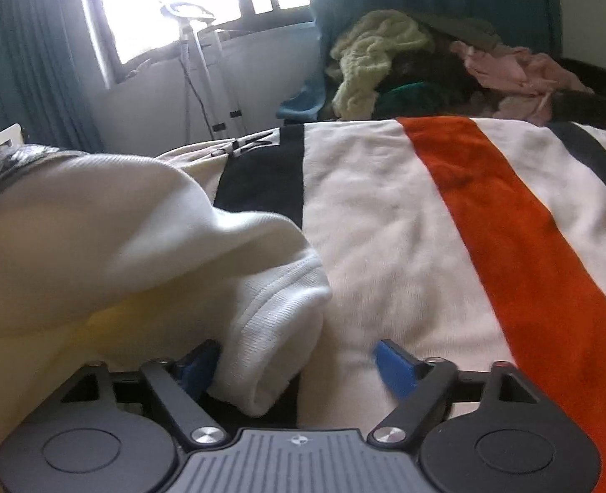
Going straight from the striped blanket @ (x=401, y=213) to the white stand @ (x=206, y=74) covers 1262 mm.
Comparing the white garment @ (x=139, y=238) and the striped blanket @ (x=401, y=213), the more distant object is the striped blanket.
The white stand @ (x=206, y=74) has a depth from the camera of 1150 mm.
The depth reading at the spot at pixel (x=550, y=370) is 114 mm.
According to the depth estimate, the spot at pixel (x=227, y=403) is 129 mm from the camera.
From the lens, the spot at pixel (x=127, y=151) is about 1422 mm away.
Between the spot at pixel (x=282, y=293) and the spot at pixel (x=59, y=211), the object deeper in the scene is the spot at pixel (x=282, y=293).
